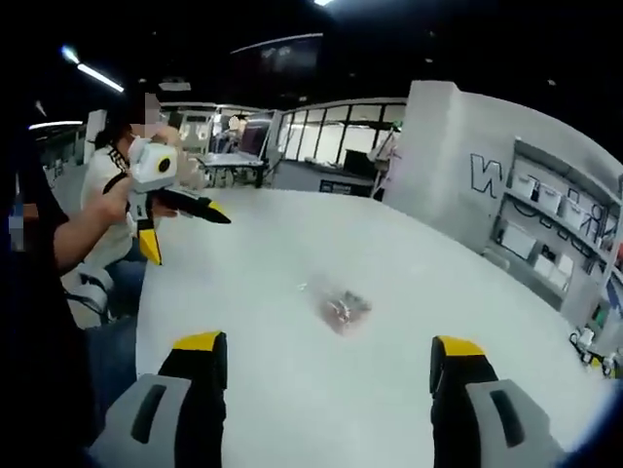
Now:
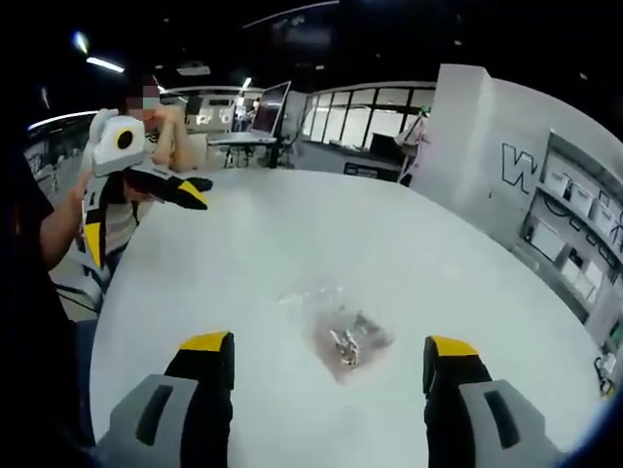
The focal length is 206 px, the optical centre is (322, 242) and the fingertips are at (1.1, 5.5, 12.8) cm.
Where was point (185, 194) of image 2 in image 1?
[212, 211]
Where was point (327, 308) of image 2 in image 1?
[326, 292]
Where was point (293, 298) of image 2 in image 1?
[299, 289]
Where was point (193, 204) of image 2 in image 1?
[219, 219]
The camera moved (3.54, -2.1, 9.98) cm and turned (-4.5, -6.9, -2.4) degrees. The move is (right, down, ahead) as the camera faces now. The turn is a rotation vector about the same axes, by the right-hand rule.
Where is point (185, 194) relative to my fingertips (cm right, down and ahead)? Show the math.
Same point in image 1: (212, 211)
Lens distortion: too large to triangulate
Depth ≈ 23.2 cm
Right of the camera ≈ -18.9 cm
Down from the camera ≈ -6.6 cm
Offset = (right, down, depth) - fingertips = (-18.9, -6.6, 23.2) - (1.1, 5.5, 12.8) = (-20.0, -12.1, 10.4) cm
Between the fingers? no
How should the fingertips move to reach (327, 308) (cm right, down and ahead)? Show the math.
Same point in image 1: (326, 292)
Lens distortion: small
Without the rotation = (326, 292) rotated by (4.5, 6.9, 2.4) degrees = (349, 276)
Disparity in y = 276 - 308 = -32 px
Pixels from centre = 276 - 242 = 34 px
Depth = (focal length * move down - pixels from centre * move ahead) / disparity = (206 * (-2.1) - 34 * 9.98) / (-32) = (-432.6 - 339.32) / (-32) = -771.92 / (-32) = 24.1 cm
Right of the camera ≈ 0.6 cm
Down from the camera ≈ 8.0 cm
Offset = (right, down, depth) - fingertips = (0.6, 8.0, 24.1) - (1.1, 5.5, 12.8) = (-0.5, 2.5, 11.3) cm
Between the fingers? no
